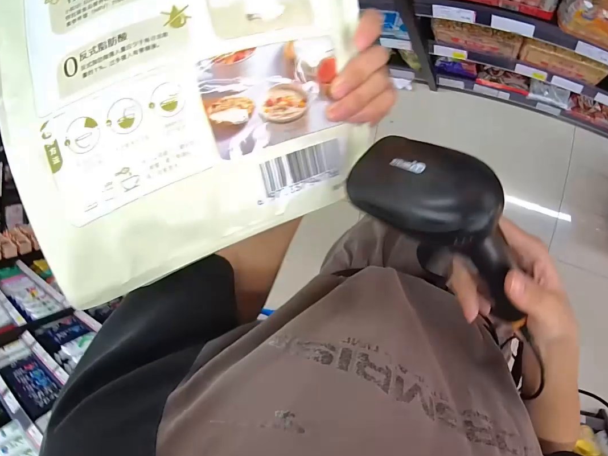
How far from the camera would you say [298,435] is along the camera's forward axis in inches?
5.70

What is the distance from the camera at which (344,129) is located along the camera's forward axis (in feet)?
0.826

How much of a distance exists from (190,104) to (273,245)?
174 millimetres

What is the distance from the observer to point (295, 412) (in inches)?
6.13

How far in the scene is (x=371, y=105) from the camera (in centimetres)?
24.5

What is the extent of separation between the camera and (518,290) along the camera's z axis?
18.4 centimetres

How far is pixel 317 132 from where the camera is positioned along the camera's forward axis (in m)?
0.243

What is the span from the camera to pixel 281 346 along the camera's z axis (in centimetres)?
20.4

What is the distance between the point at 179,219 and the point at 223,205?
30 millimetres

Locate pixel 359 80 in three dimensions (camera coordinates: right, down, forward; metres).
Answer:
(0.038, -0.108, 0.236)

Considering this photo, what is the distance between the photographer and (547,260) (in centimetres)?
21.4

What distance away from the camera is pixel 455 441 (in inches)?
6.90

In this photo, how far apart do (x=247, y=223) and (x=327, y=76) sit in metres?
0.119

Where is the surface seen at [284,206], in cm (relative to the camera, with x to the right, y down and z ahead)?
(-1.3, -1.5, 24.3)

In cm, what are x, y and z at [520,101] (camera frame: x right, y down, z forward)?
(75.8, -48.5, 103.2)
